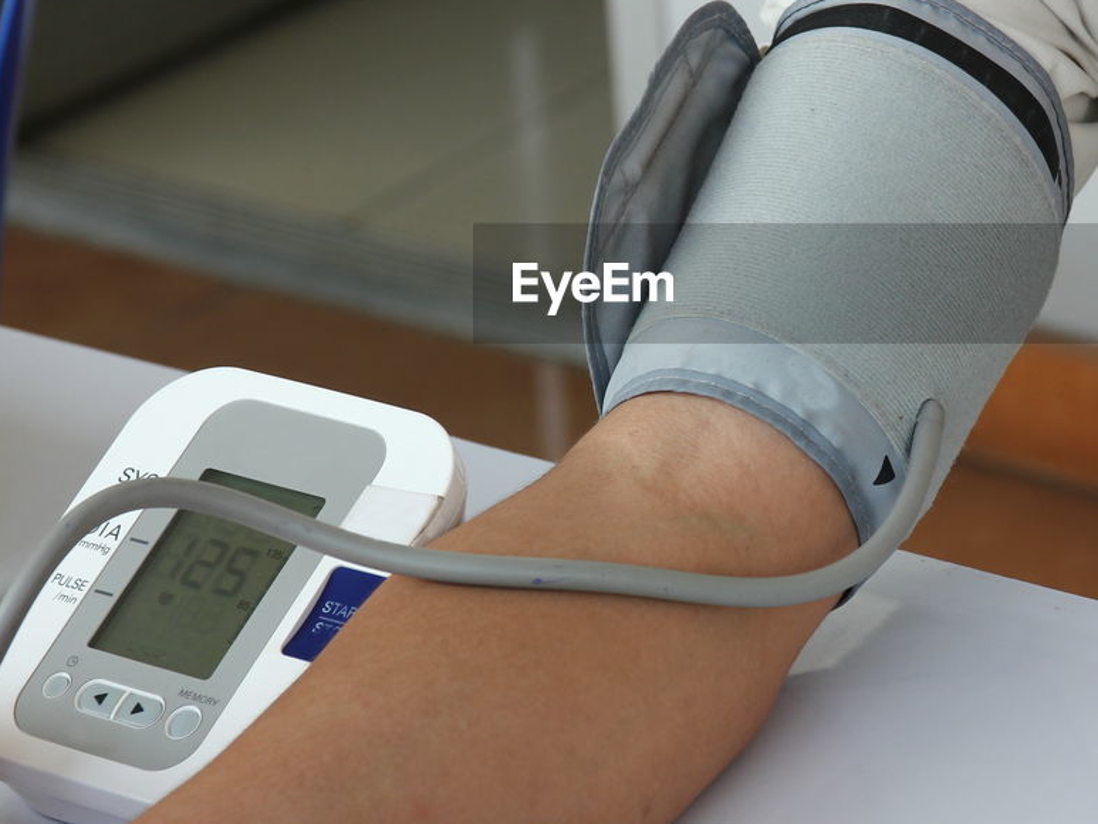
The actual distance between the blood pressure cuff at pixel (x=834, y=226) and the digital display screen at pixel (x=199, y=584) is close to 0.197 metres.
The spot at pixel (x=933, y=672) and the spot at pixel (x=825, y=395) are 0.080 metres apart.
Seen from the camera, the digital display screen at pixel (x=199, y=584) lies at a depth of 0.759 metres.
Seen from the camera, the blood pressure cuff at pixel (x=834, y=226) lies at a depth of 0.788 metres.
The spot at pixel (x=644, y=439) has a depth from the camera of 0.763 metres.
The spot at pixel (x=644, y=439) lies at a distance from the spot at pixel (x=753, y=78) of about 0.126 metres.
